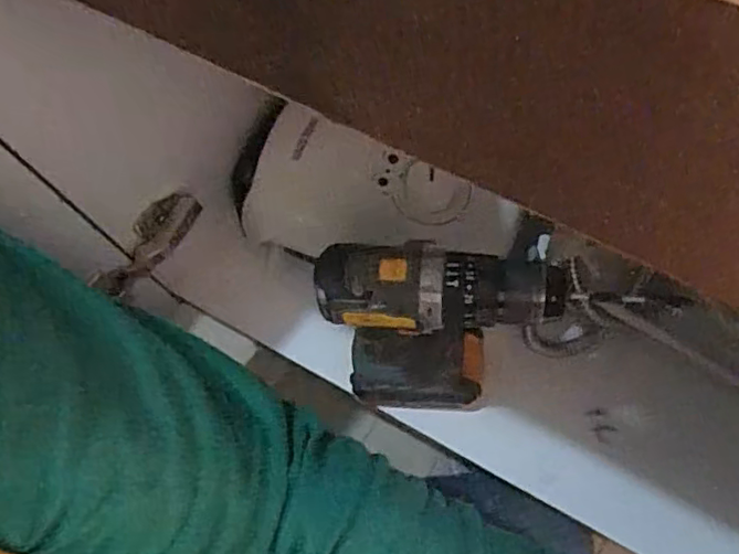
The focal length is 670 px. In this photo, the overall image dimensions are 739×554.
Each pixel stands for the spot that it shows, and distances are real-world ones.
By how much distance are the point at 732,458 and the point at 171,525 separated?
0.514 m

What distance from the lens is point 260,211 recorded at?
661 mm

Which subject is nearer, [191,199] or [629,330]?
[629,330]

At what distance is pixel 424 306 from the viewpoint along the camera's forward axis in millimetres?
422

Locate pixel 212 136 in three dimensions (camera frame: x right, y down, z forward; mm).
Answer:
(-128, -116, 578)

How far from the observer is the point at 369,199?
0.622m

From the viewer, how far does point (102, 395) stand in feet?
0.779

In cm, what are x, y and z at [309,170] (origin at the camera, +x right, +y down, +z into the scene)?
(-5.2, -9.6, 62.5)

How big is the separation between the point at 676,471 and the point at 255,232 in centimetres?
46.2

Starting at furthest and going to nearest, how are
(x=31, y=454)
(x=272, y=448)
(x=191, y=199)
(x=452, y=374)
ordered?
(x=191, y=199) > (x=452, y=374) > (x=272, y=448) > (x=31, y=454)

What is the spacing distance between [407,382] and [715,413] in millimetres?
277

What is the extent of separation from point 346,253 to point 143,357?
0.667 ft

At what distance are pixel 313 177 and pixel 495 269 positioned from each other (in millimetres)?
261

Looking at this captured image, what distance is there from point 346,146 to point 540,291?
0.255 m

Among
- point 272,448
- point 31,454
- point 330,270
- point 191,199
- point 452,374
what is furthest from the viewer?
point 191,199

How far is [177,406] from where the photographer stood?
0.261 meters

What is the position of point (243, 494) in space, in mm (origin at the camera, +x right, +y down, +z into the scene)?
(-49, 88, 267)

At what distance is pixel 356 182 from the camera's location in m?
0.618

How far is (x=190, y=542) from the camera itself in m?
0.254

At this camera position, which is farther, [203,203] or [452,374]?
[203,203]

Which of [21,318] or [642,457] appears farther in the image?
[642,457]

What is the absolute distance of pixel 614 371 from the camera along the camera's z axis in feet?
1.913

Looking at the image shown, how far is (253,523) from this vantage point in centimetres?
27.2
